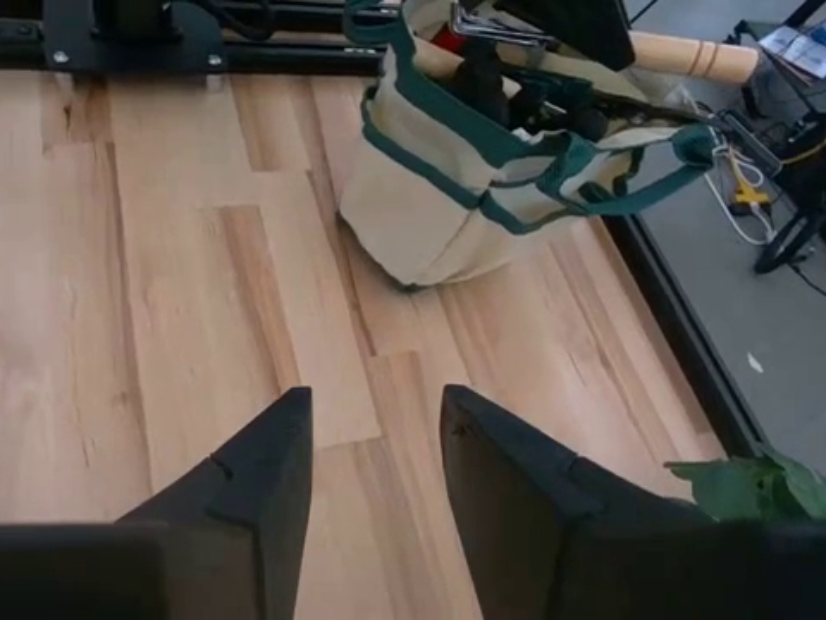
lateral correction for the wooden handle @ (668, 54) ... right
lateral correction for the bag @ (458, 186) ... right
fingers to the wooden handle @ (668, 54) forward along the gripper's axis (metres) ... 0.214
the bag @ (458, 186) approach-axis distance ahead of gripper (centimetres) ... 20.6
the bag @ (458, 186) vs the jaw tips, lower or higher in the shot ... higher
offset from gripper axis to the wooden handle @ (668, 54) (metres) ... 0.161 to the right, 0.080 up
